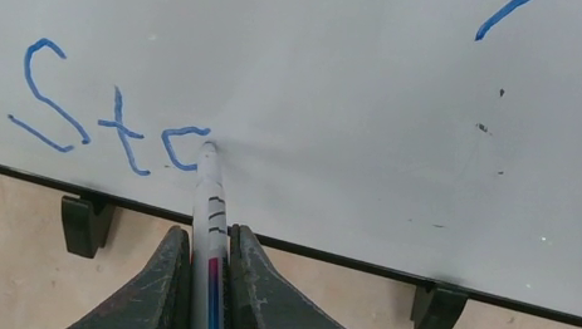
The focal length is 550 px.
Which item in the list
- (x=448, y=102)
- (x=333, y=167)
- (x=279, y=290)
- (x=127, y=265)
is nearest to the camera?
(x=279, y=290)

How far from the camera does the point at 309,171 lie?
0.684 feet

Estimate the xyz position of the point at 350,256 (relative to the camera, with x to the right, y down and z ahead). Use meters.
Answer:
(0.024, 0.039, 0.234)

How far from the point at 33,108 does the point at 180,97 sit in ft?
0.217

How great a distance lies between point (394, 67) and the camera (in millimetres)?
175

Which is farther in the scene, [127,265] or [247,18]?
[127,265]

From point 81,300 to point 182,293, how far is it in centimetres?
17.2

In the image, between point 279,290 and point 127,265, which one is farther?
point 127,265

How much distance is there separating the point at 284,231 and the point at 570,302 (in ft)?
0.384

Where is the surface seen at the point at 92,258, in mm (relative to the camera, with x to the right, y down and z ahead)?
(-91, 43, 239)

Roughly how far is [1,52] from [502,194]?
0.626 ft

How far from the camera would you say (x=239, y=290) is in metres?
0.095

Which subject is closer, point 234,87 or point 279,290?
point 279,290

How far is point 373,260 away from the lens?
233 millimetres

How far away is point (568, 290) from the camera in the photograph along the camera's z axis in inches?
8.90

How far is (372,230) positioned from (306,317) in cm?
14.1

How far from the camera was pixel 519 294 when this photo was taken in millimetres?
232

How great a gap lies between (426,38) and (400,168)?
5.2 centimetres

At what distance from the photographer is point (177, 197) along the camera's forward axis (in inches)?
9.07

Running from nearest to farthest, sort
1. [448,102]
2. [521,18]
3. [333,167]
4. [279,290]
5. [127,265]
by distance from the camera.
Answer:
[279,290], [521,18], [448,102], [333,167], [127,265]

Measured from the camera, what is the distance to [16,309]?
0.787 feet

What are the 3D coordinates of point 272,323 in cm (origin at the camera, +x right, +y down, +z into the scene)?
(-0.3, 2.4, 8.1)

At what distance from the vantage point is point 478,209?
0.207 m
